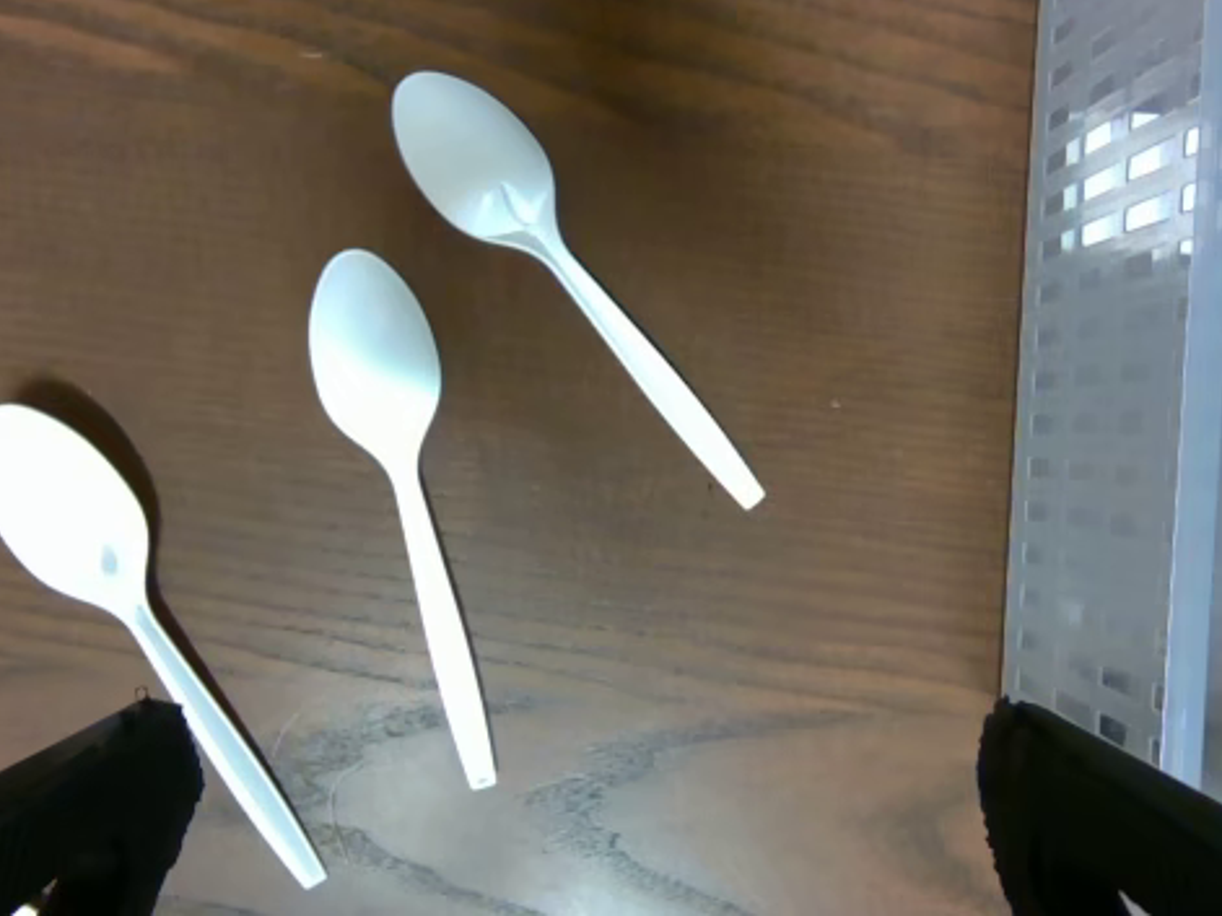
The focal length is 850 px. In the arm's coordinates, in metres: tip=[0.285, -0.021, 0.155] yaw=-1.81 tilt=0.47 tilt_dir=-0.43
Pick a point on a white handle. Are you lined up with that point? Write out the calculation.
White handle: at (442, 616)
Going straight down, the gripper lands at: (519, 562)
Gap right in the image ≈ -0.024 m
Gap up in the image ≈ -0.017 m
Image right, in the arm's axes = (cos(yaw), sin(yaw)) = (cos(-1.81), sin(-1.81)) = (-0.237, -0.972)
Image up, in the arm's axes = (-sin(yaw), cos(yaw)) = (0.972, -0.237)
Move = gap right × image right + gap up × image up = -0.024 × (-0.237, -0.972) + (-0.017) × (0.972, -0.237) = (-0.011, 0.027) m
Target = tip + move = (0.285, -0.021) + (-0.011, 0.027) = (0.274, 0.006) m
Length of the move = √((-0.011)² + 0.027²) = 0.029 m
Lined up (within 0.02 m)? 0.029 ≥ 0.02, so no
